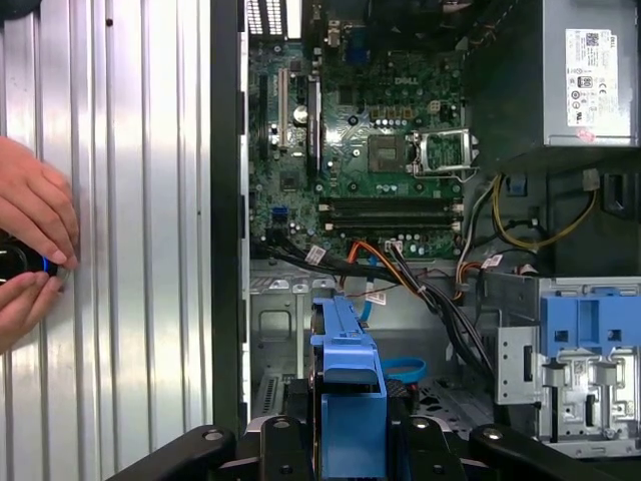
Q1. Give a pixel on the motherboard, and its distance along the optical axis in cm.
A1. x=371, y=131, 44.8 cm

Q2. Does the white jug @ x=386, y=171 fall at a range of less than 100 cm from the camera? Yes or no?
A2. I don't see a white jug.

